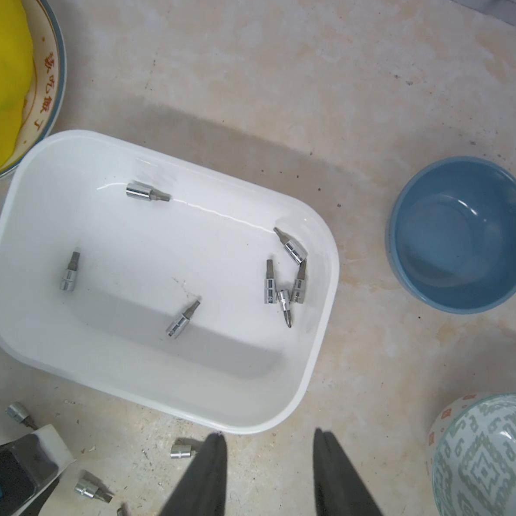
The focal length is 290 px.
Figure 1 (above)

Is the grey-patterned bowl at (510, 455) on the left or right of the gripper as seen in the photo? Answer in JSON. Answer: {"estimate": "right"}
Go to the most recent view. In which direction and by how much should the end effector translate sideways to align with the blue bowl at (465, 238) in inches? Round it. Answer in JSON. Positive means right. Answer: {"right_in": 7}
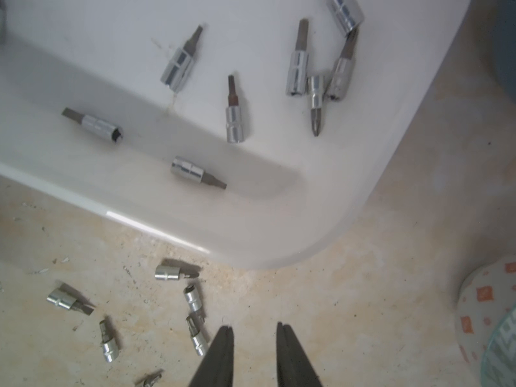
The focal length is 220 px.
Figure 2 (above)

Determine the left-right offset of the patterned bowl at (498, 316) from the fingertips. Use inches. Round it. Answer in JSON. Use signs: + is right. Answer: {"right_in": 6}
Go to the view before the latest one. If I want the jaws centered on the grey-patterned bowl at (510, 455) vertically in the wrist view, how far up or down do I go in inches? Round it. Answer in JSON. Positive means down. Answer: {"down_in": 6}
